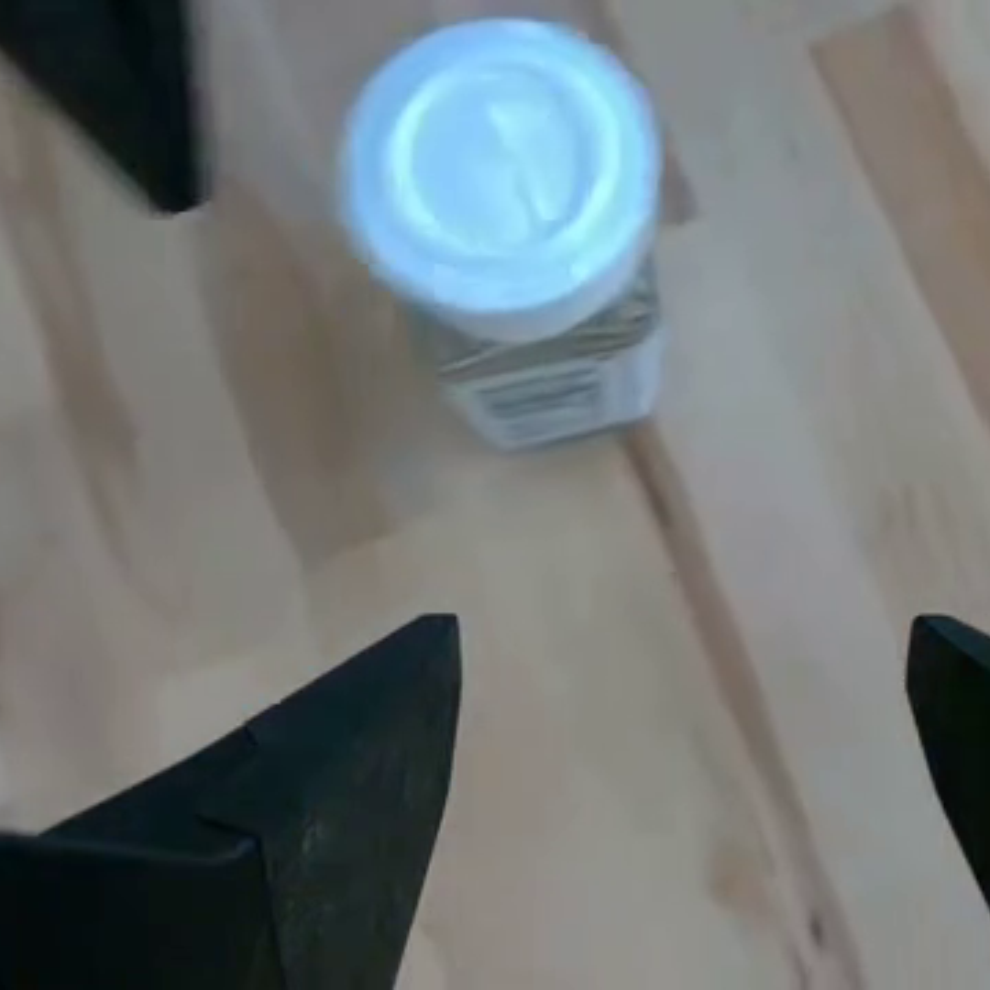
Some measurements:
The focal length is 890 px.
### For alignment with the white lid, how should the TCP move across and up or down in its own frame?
left by 26 millimeters and up by 55 millimeters

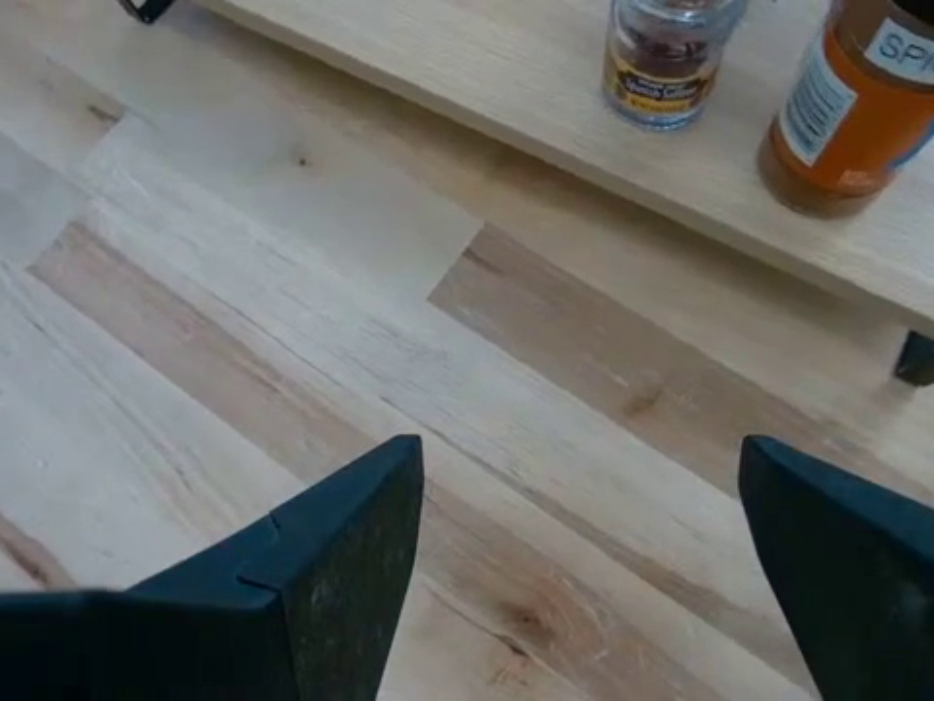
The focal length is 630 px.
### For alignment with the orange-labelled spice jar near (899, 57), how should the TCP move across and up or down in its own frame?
right by 80 millimeters and up by 70 millimeters

